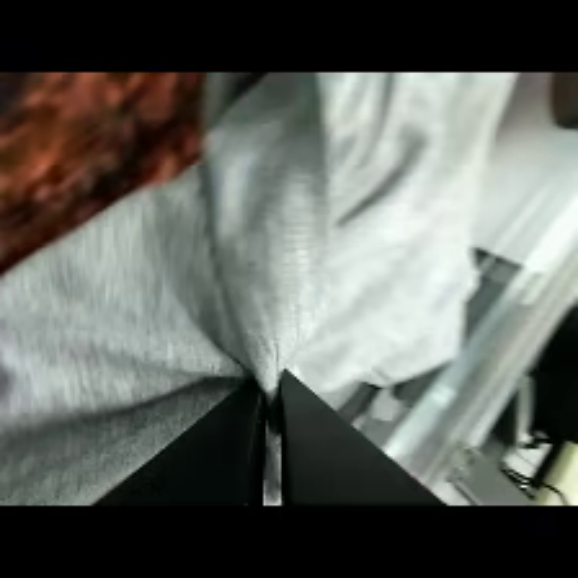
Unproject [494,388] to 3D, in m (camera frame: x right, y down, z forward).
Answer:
(0.199, 0.079, 0.550)

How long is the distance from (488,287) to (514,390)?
11.9 cm

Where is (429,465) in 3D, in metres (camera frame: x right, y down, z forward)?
(0.132, 0.138, 0.512)

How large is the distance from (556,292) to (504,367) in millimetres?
103

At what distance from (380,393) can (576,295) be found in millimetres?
283

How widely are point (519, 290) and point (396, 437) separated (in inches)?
6.93

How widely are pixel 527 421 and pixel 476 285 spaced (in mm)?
217

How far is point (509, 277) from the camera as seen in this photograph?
50.4cm

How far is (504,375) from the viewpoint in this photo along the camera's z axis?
0.556 meters

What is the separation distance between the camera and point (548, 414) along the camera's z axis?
61.9cm

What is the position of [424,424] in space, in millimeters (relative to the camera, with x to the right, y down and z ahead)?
(118, 96, 474)

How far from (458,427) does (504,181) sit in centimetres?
21.5

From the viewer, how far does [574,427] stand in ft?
1.980

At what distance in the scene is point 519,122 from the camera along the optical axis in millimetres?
412

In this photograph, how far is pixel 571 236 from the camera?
0.565m

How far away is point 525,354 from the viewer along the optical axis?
566 millimetres

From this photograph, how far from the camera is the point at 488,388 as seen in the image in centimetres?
54.8

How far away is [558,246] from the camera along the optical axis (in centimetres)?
55.1
